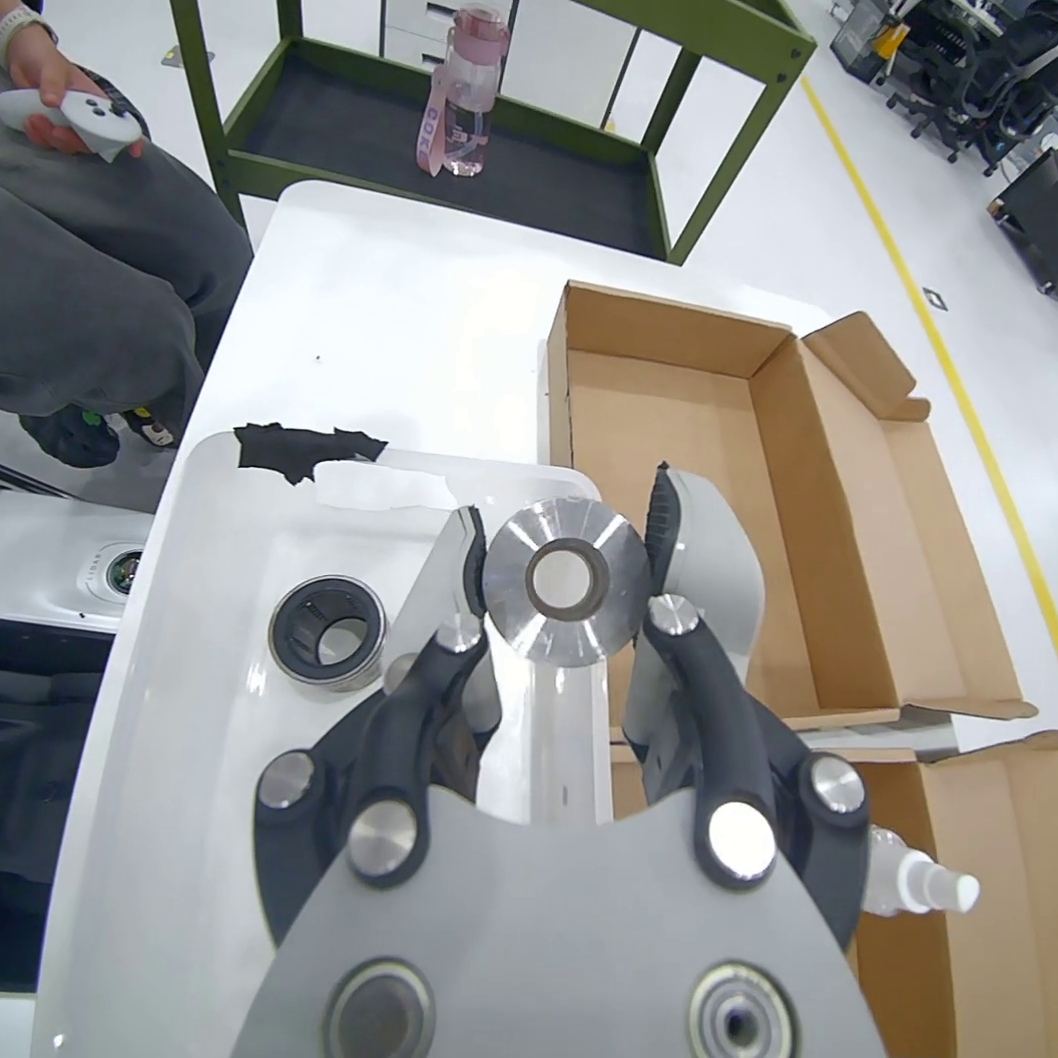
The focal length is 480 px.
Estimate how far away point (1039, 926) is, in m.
0.340
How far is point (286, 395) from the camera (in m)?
0.339
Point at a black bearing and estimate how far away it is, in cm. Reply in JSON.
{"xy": [328, 634], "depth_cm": 26.2}
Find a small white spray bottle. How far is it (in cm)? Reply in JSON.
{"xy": [918, 884], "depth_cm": 19.9}
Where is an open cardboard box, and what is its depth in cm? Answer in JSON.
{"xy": [790, 548], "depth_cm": 39.8}
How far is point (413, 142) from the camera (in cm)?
75.6
